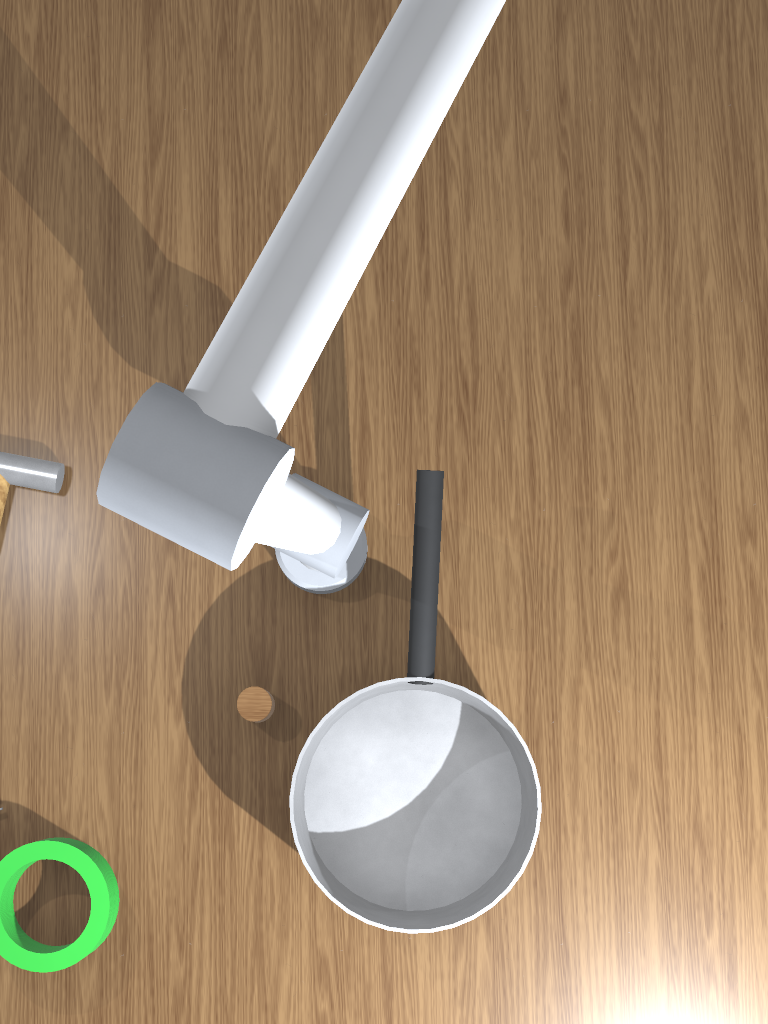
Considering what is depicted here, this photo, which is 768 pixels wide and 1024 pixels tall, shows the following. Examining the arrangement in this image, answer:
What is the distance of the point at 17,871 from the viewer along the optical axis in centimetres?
129.3

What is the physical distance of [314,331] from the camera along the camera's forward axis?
2.298 feet

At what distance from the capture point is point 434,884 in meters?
1.324

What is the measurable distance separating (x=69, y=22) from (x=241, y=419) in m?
0.909

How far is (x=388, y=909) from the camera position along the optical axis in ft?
4.306

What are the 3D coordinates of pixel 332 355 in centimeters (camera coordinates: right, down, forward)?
(-4.7, -14.2, 139.9)

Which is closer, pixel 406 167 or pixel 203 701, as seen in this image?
pixel 406 167

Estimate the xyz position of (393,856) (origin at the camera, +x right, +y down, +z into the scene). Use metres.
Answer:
(0.008, 0.296, 1.328)

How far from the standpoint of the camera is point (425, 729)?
1.344m

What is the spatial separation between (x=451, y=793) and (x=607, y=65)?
0.684m

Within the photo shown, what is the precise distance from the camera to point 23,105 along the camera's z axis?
143.5 centimetres

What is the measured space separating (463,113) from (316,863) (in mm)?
690

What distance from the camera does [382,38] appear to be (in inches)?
30.06

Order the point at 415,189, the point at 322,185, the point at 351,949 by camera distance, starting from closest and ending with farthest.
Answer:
the point at 322,185
the point at 351,949
the point at 415,189

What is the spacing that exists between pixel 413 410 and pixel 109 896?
1.622 feet

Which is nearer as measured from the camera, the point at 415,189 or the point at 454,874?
the point at 454,874

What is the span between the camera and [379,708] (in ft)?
4.418
